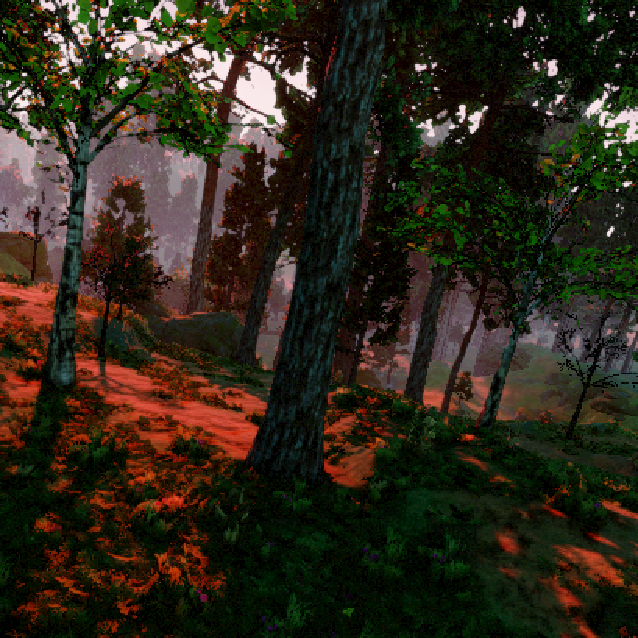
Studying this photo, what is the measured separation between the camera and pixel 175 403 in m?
11.7

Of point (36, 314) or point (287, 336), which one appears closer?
point (287, 336)

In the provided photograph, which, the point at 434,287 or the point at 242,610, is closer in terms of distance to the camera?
the point at 242,610

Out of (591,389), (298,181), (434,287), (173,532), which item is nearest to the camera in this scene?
(173,532)

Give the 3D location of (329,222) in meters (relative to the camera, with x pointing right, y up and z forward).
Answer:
(0.12, 1.50, 7.91)

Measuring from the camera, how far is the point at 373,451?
951 cm

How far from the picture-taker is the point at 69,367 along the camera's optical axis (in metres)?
11.1

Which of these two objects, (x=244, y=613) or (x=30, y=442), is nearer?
(x=244, y=613)

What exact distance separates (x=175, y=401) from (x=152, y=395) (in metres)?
0.64

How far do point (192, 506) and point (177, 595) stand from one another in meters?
2.05

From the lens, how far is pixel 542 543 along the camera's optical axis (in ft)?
25.2

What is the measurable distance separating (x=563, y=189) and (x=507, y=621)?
747 cm

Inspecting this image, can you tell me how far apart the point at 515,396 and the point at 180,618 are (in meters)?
72.5

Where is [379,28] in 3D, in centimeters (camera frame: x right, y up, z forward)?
(89, 448, 793)

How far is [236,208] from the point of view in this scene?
51.0 m

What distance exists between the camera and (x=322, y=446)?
8.53 metres

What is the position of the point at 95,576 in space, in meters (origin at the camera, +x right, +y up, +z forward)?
(-2.34, -2.69, 4.95)

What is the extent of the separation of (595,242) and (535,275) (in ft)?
231

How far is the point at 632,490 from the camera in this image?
10.8 meters

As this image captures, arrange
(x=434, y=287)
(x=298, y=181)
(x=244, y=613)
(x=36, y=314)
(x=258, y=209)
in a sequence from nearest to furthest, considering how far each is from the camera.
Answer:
(x=244, y=613) < (x=36, y=314) < (x=298, y=181) < (x=434, y=287) < (x=258, y=209)

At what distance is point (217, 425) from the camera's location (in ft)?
35.1

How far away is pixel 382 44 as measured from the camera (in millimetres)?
8059

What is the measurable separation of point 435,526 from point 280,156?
4355 centimetres
